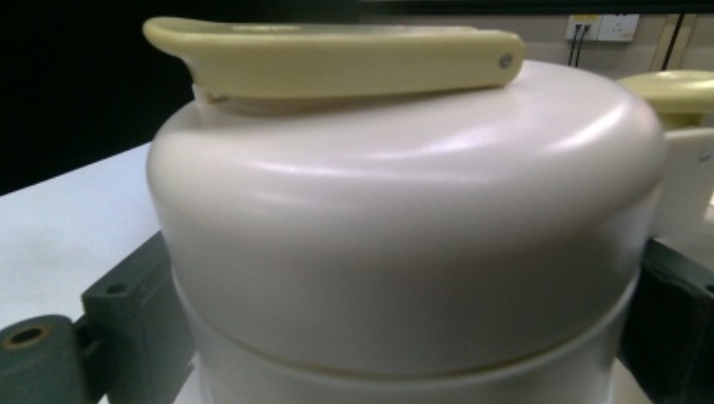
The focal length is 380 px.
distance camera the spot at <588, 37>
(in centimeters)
approx. 113.0 cm
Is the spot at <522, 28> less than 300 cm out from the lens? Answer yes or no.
yes
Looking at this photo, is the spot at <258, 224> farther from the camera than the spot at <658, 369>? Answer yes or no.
no
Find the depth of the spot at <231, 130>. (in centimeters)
approx. 5.5 cm
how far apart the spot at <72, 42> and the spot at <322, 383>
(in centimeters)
approx. 78.2 cm
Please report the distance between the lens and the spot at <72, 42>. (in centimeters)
approx. 61.6 cm
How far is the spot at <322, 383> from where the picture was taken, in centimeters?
approx. 5.4 cm
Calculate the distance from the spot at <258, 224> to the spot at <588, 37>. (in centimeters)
approx. 138.3 cm
